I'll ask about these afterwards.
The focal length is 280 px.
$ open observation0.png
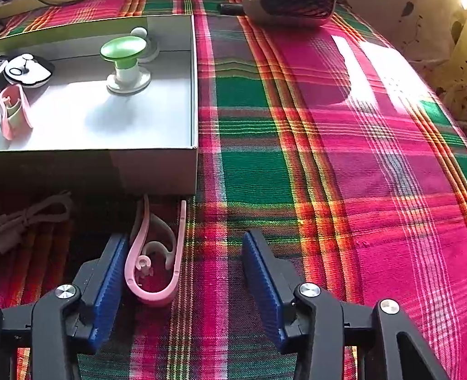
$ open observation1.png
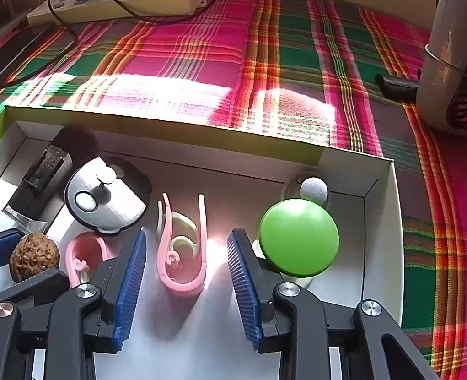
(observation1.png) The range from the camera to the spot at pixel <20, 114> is 14.5 cm.
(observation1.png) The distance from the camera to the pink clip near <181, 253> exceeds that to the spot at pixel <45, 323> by 5.7 cm.
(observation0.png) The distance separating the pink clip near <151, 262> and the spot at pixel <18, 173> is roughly 8.3 cm.
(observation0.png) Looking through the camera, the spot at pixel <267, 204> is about 14.6 cm away.
